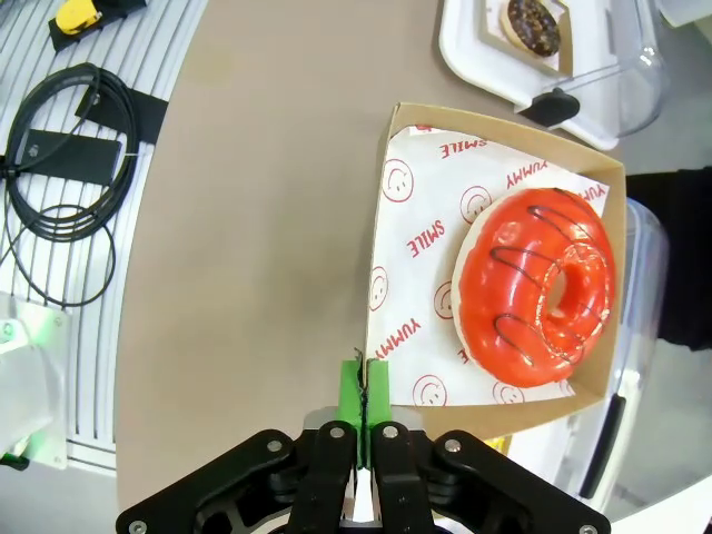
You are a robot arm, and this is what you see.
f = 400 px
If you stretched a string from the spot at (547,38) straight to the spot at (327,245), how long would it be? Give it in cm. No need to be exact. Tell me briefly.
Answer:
approx 40 cm
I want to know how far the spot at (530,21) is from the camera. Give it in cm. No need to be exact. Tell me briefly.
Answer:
Around 41 cm.
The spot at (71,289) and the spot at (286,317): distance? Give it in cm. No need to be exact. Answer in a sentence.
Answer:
They're about 31 cm apart.
